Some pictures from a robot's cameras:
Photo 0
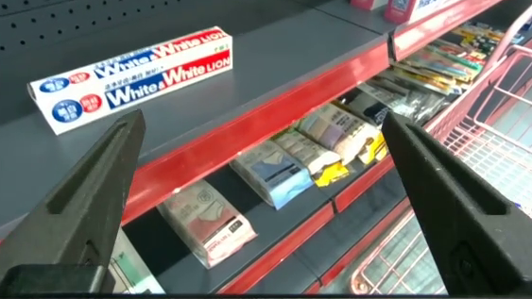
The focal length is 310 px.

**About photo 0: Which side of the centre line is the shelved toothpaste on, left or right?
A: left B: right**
A

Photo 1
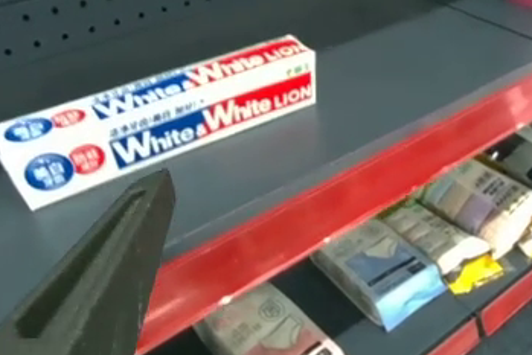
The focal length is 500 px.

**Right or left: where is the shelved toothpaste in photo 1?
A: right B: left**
B

